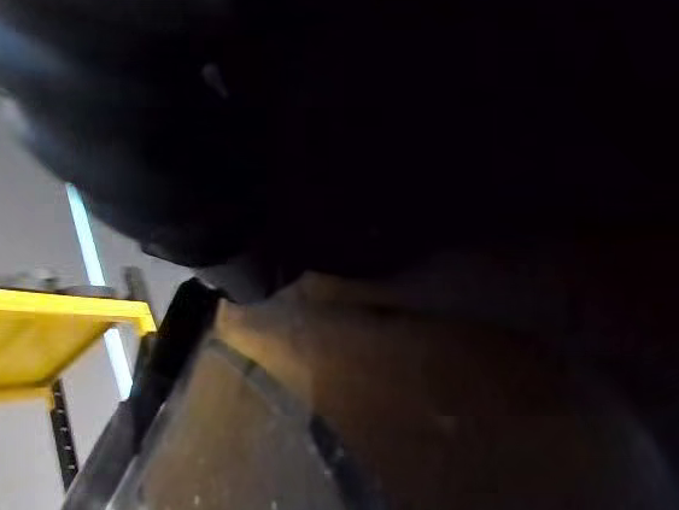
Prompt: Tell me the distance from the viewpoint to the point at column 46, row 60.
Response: approx. 107 millimetres

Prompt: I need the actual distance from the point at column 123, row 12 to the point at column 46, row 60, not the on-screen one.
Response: approx. 30 millimetres

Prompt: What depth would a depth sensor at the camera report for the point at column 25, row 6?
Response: approx. 94 millimetres

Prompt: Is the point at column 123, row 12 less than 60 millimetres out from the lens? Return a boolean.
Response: false

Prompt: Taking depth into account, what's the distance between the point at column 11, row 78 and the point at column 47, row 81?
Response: approx. 13 millimetres

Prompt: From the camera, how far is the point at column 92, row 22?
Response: approx. 98 millimetres

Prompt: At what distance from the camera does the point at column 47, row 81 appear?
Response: approx. 112 millimetres

